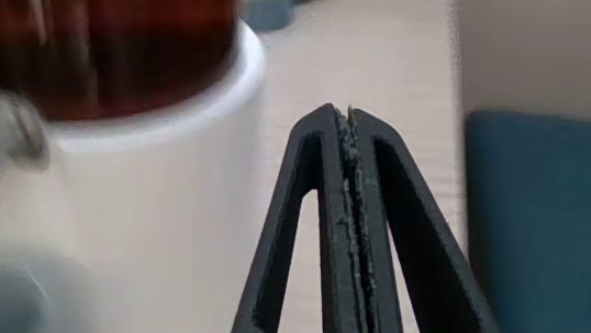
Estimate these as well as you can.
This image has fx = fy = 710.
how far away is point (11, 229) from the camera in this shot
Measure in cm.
39.4 cm
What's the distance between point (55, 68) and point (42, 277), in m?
0.135 m
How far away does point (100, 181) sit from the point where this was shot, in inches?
14.5 in
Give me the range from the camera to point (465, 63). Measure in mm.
1456 mm
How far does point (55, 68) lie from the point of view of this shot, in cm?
34.7 cm
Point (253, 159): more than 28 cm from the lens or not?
yes
